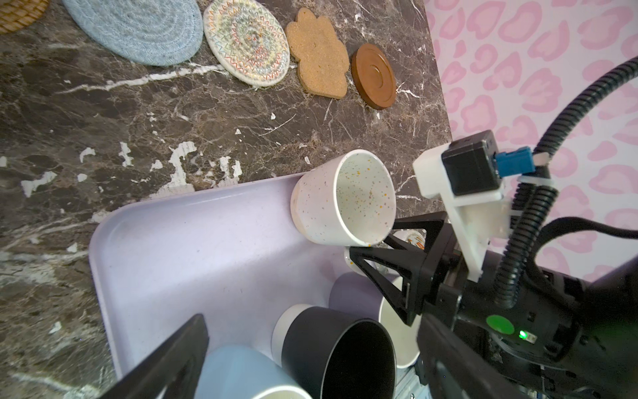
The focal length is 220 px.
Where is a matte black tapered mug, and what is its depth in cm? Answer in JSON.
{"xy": [320, 337], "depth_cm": 18.6}
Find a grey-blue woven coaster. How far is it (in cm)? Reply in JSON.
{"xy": [151, 31], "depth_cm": 21.2}
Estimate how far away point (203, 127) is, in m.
0.234
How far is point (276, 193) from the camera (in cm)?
26.9
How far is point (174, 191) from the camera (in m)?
0.212
